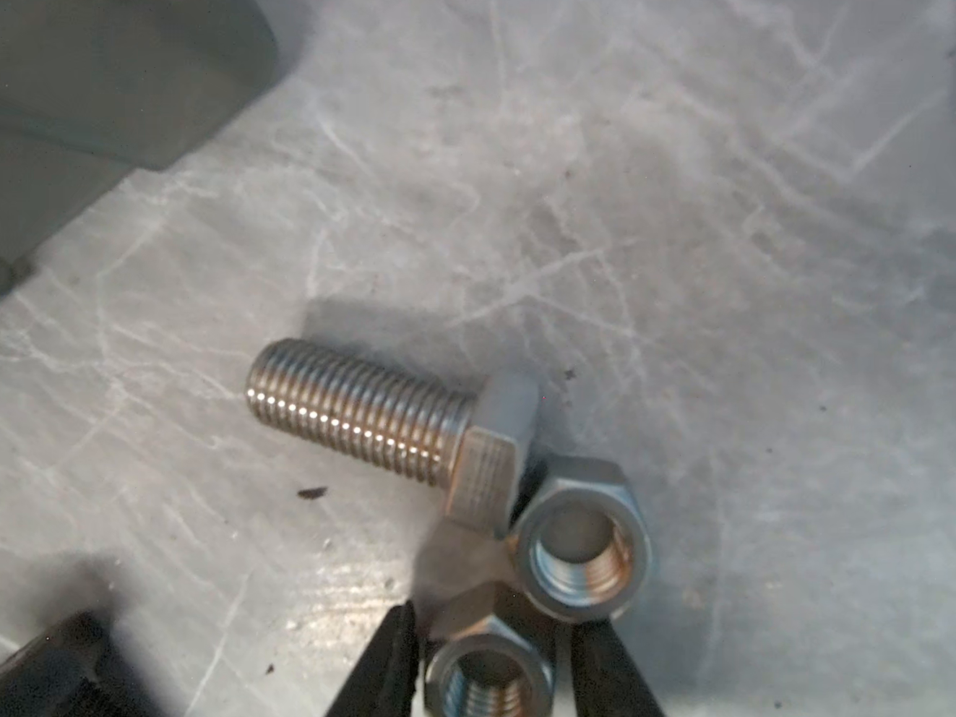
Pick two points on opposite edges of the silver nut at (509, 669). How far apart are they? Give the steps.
Physical size ≈ 2.3 cm
Edges: (426, 664), (554, 672)
Apparent size = √((554 − 426)² + (672 − 664)²) = 128 px
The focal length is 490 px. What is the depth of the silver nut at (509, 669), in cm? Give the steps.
Distance = focal length × physical size / apparent size = 490 × 2.3 / 128 = 8.8 cm
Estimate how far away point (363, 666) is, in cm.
7.6
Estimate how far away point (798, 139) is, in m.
0.083
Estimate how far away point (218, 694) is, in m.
0.107
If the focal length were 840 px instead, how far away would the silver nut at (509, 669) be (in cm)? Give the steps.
Distance = focal length × physical size / apparent size = 840 × 2.3 / 128 = 15.1 cm
